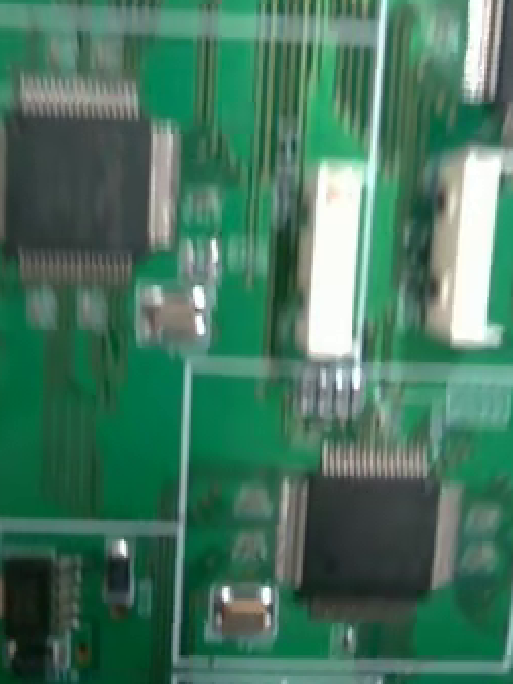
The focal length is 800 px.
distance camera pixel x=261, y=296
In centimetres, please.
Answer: 5.7cm
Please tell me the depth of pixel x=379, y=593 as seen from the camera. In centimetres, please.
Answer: 6.2cm
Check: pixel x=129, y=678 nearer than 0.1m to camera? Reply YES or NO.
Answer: YES
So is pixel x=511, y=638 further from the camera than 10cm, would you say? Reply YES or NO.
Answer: NO
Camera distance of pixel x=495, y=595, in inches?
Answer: 2.5in
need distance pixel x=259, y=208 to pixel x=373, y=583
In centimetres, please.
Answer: 2.9cm
